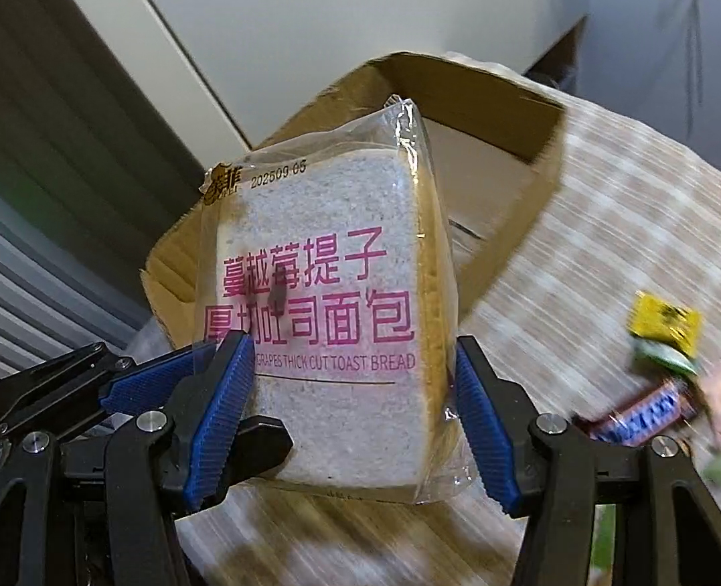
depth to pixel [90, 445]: 6.9 cm
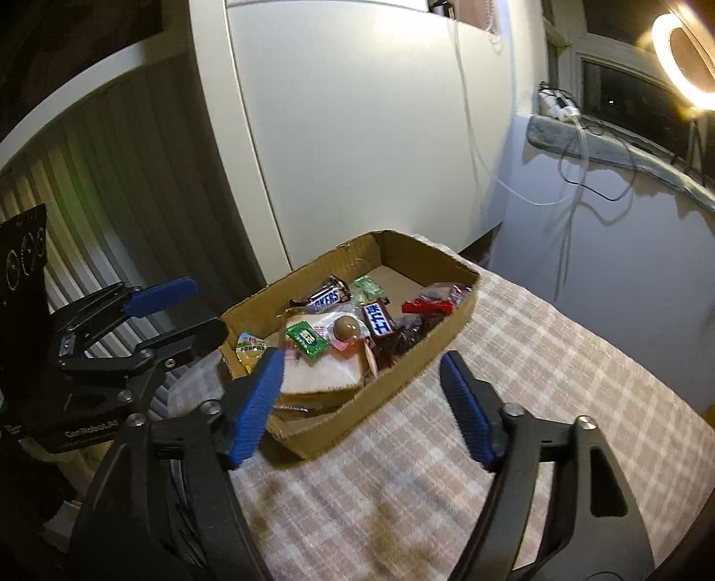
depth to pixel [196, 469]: 4.8 cm
